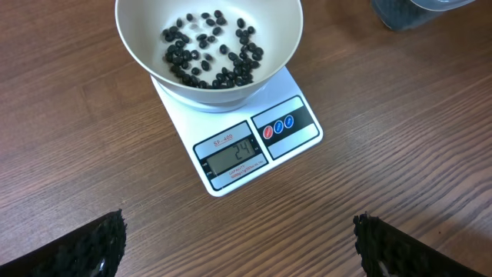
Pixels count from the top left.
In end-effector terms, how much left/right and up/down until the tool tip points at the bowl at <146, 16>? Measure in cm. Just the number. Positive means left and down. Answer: 10.2, -7.3
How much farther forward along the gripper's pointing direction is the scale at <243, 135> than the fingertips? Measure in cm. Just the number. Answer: 18.2
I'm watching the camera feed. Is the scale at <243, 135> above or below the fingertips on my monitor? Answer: above
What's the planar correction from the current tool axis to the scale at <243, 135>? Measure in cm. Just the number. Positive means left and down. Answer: 0.4, 4.6
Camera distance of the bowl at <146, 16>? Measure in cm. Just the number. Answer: 25.1
